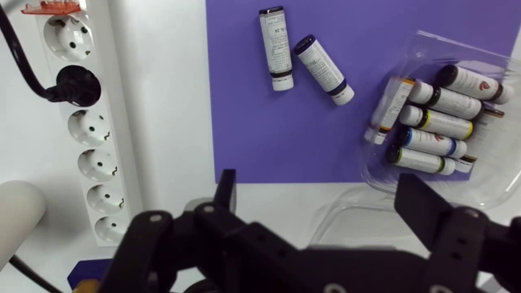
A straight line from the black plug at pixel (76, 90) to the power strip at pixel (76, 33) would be 51 millimeters long.
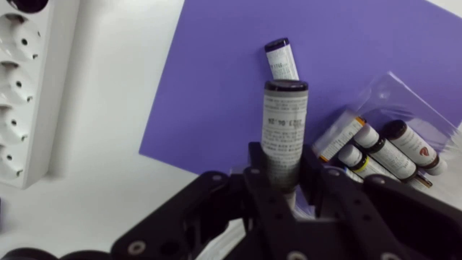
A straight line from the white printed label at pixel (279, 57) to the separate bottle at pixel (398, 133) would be 151 millimeters long.
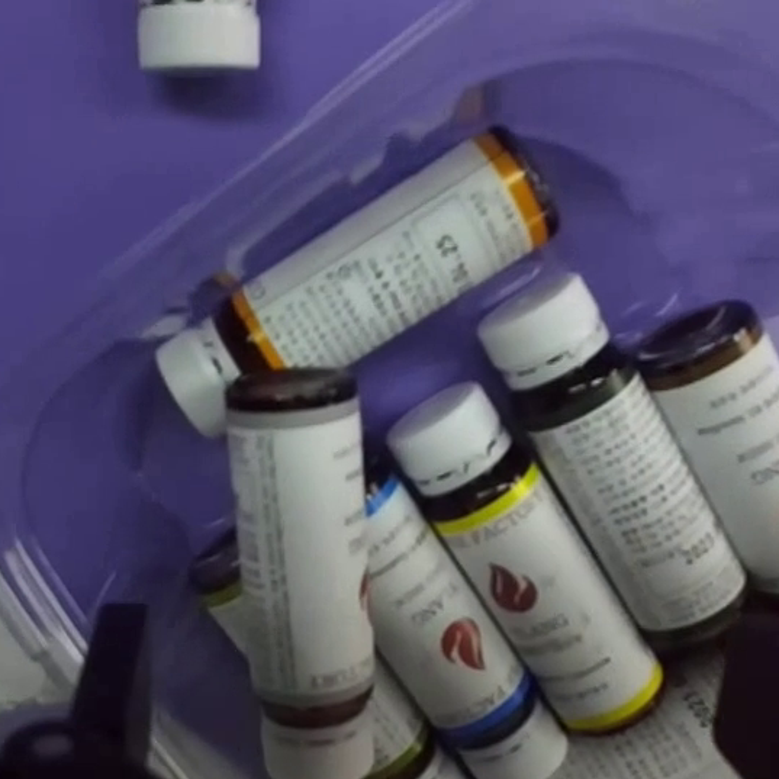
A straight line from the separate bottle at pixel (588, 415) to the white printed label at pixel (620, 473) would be 13 millimeters long.
